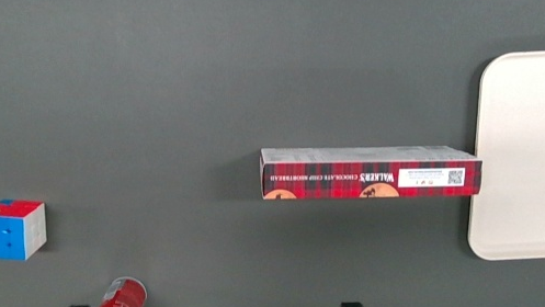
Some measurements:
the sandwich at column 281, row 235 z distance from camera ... No sandwich visible
